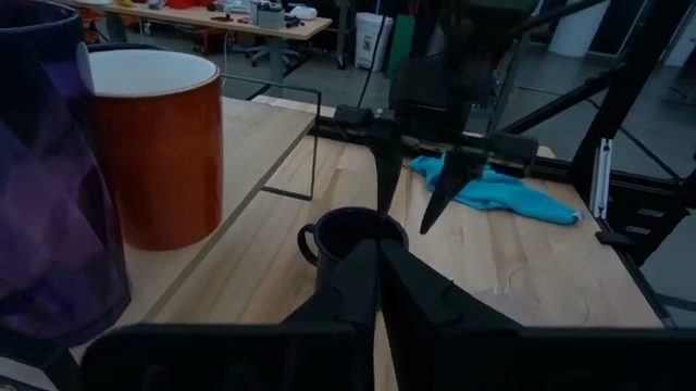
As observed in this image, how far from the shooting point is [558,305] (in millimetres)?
455

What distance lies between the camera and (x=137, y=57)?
0.758 feet

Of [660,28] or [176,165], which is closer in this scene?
[176,165]

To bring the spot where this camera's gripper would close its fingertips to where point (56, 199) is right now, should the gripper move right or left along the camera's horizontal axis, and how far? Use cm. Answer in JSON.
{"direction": "left", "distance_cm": 12.3}

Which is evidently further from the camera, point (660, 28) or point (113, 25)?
point (113, 25)

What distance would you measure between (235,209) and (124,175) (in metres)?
0.11

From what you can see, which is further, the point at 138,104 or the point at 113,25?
the point at 113,25

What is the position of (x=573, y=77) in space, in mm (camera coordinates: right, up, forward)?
(2943, 1599, 4595)

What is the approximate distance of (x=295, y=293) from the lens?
420 mm

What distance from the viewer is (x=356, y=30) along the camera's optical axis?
420.8 cm

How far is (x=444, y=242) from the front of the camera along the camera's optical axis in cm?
53.5

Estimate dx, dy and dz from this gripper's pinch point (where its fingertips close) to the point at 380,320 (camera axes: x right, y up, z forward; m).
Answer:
(0.024, -0.120, 0.292)

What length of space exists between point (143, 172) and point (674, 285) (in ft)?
8.61

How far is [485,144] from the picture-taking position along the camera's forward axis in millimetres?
290

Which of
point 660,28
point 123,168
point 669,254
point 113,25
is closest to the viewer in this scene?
point 123,168

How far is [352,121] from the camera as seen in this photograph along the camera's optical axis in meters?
0.34

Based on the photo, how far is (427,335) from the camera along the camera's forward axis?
2.52 inches

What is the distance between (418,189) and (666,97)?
608.0 centimetres

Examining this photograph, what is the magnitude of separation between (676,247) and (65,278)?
3056 mm

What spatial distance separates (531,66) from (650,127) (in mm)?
1710

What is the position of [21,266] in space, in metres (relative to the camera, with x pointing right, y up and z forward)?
(-0.128, -0.026, 0.136)

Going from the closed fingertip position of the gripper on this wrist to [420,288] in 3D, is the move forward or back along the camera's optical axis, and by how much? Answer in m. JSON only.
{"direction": "back", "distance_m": 0.037}

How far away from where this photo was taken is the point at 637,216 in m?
0.74

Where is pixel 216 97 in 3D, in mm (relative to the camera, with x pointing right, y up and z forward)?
(-86, 65, 226)

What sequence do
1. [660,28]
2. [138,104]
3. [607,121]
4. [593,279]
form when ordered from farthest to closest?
[607,121] → [660,28] → [593,279] → [138,104]

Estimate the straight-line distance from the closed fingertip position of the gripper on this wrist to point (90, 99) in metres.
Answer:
0.13

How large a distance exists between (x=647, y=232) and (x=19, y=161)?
3.246ft
